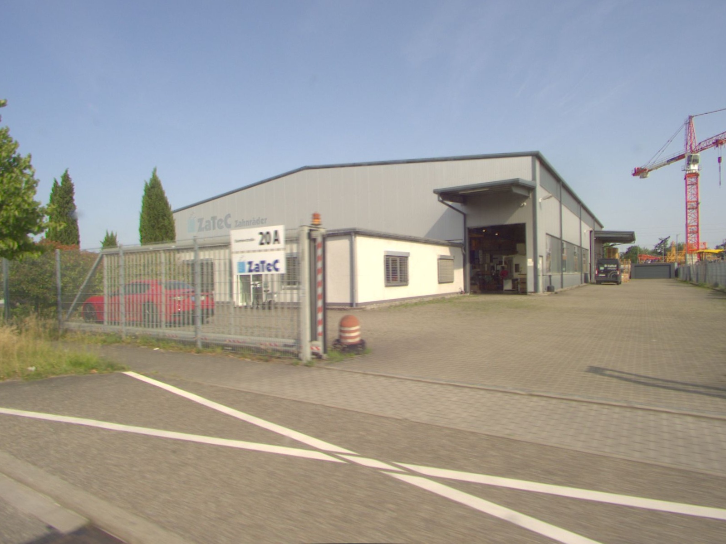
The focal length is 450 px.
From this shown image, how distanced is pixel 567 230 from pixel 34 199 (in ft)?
116

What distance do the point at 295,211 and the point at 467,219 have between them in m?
13.8

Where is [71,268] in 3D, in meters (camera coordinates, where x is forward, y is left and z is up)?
(15.10, 10.00, 0.13)

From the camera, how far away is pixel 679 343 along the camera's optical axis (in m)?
8.90

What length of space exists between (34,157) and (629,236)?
59.1 meters

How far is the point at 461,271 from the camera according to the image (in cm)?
2707

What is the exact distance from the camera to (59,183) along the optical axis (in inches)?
1082

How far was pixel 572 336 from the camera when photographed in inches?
392

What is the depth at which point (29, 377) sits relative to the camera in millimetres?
6477

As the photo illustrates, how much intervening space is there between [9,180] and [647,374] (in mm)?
10793

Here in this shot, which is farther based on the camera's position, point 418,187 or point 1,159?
point 418,187

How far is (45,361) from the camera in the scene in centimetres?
698

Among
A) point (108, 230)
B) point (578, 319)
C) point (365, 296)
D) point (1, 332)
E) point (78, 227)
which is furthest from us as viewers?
point (108, 230)

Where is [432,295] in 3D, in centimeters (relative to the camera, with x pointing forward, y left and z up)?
(2318, -360, -118)

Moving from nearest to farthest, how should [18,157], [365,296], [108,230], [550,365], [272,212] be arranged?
[550,365] → [18,157] → [365,296] → [272,212] → [108,230]

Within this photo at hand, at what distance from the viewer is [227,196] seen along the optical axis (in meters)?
38.5

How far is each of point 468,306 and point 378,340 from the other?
31.5ft

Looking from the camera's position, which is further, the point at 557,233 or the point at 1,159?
the point at 557,233

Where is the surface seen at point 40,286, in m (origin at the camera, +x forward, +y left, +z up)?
(14.32, 10.54, -0.46)

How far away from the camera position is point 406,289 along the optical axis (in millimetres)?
20703

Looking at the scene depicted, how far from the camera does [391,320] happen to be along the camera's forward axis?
13494 millimetres

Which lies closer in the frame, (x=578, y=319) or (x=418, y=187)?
(x=578, y=319)

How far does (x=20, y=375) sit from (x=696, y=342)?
1213cm
